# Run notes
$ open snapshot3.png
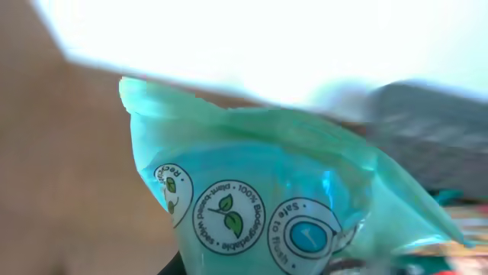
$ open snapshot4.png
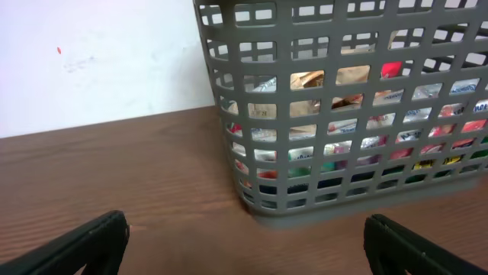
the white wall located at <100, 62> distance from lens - 52 centimeters
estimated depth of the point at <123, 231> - 10 centimeters
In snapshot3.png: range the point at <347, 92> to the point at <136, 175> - 47 centimeters
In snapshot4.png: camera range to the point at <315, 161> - 23 centimeters
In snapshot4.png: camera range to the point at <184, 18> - 52 centimeters
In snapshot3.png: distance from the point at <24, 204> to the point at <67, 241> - 11 centimeters
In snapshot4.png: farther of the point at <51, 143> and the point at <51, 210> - the point at <51, 143>
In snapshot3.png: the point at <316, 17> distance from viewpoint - 41 centimeters
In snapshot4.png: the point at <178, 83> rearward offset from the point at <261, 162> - 36 centimeters
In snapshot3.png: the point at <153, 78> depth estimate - 61 centimeters
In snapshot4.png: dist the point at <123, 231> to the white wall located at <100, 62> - 54 centimeters
